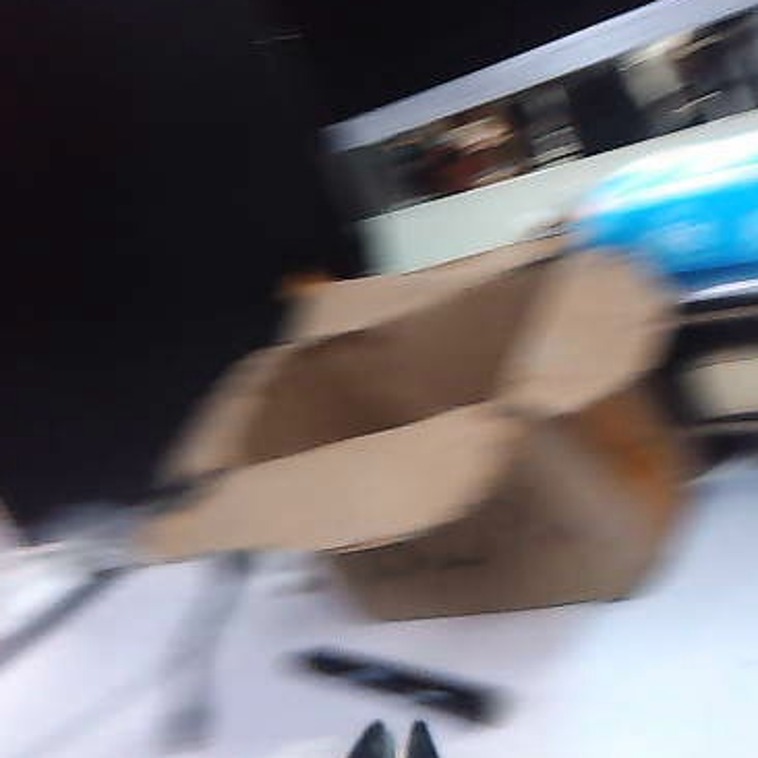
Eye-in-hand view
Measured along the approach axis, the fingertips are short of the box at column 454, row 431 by 26.1 cm.
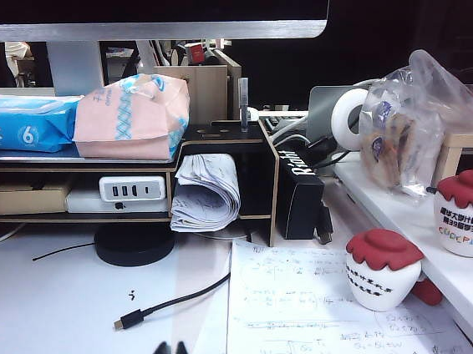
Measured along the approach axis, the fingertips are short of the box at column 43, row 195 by 33.5 cm.
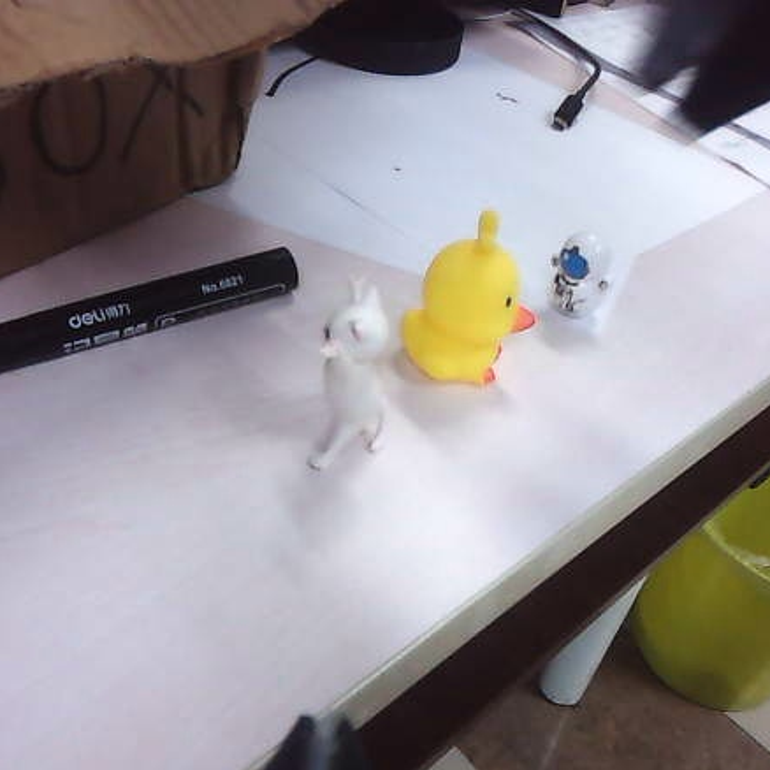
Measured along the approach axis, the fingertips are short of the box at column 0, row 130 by 22.8 cm.
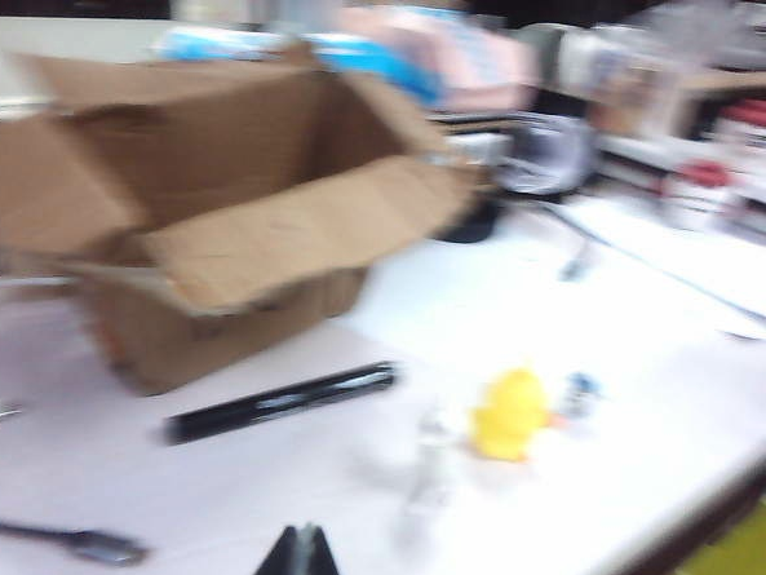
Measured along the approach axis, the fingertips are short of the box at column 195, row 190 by 31.4 cm.
